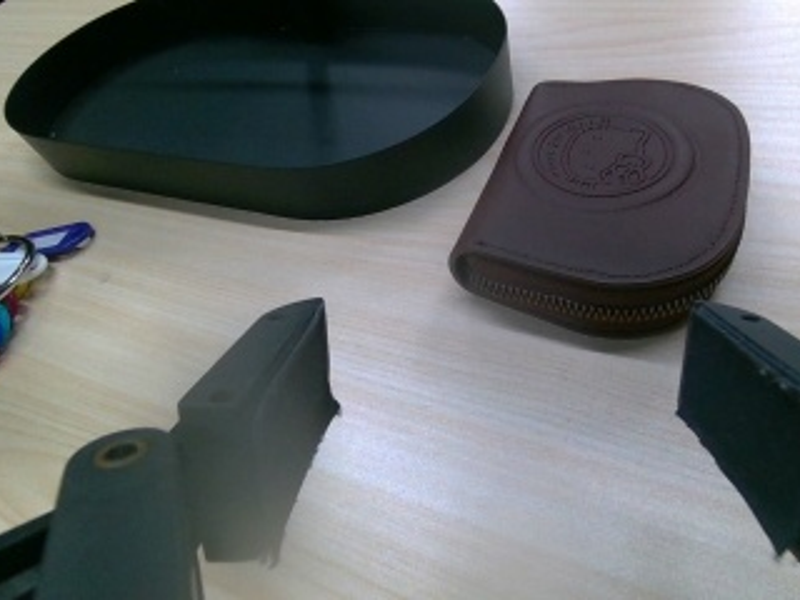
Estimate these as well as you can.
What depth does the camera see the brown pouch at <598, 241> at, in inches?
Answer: 6.5 in
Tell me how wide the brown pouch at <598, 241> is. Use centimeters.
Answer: 8.4 cm
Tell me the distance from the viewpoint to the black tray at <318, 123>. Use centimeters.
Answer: 27.8 cm
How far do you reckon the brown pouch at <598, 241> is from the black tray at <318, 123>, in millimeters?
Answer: 176 mm
